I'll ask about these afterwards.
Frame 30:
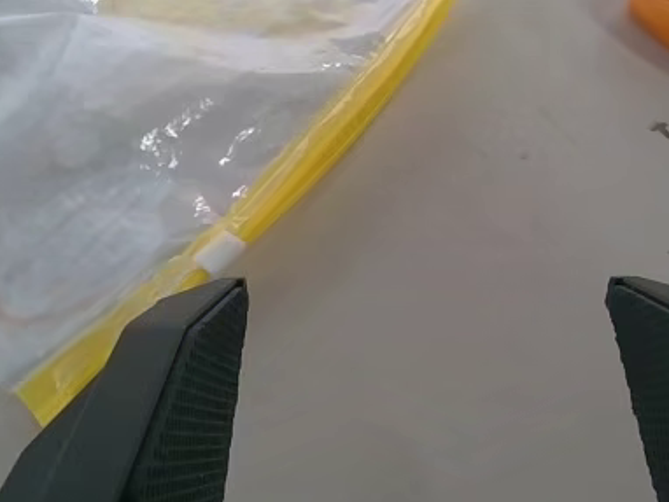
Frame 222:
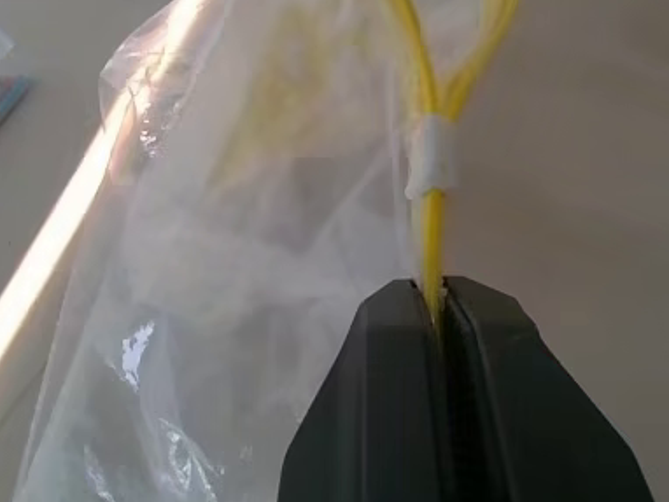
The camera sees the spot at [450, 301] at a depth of 8.6 centimeters.
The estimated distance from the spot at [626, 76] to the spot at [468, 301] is 11.6 centimeters.
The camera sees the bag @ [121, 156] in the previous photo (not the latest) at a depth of 19.2 centimeters.
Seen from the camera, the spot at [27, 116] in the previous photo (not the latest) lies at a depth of 20.1 centimeters.
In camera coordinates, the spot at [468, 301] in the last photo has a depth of 8.4 centimeters.
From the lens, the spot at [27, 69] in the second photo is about 43.6 centimeters away.
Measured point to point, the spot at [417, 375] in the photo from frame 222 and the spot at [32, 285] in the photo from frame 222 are 26.9 centimeters apart.
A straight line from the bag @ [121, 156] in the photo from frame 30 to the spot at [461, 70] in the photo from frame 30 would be 11.5 centimeters long.
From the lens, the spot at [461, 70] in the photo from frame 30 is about 23.2 centimeters away.
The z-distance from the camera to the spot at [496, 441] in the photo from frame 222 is 6.4 centimeters.
